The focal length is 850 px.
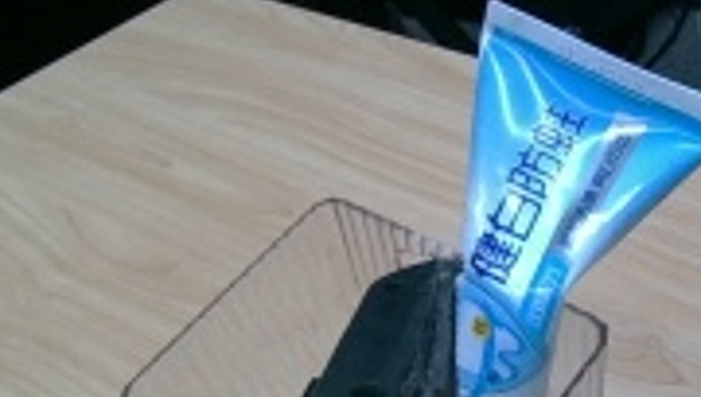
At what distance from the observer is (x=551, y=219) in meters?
0.182

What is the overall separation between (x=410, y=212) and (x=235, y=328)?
0.649 feet

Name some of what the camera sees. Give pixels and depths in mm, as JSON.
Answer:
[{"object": "tube", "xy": [570, 177], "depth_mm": 182}]

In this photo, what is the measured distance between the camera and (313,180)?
1.616 feet

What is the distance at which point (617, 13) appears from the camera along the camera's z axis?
1673 millimetres

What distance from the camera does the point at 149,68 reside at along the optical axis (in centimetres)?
63.2

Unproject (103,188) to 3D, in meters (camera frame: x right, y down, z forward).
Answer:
(-0.136, -0.003, 0.528)

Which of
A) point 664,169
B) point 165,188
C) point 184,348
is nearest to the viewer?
point 664,169

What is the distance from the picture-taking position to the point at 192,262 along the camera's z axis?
0.458 metres

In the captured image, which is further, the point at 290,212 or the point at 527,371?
the point at 290,212

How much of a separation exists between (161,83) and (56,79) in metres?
0.079

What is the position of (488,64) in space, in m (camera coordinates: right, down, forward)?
(0.032, -0.030, 0.195)

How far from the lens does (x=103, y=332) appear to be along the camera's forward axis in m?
0.431

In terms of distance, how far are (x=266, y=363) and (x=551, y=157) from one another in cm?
13.7

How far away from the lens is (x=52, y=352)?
42.9 centimetres

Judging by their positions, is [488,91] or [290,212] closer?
[488,91]

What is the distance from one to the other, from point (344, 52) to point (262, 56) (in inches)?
2.25

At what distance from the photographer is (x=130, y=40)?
2.196 feet
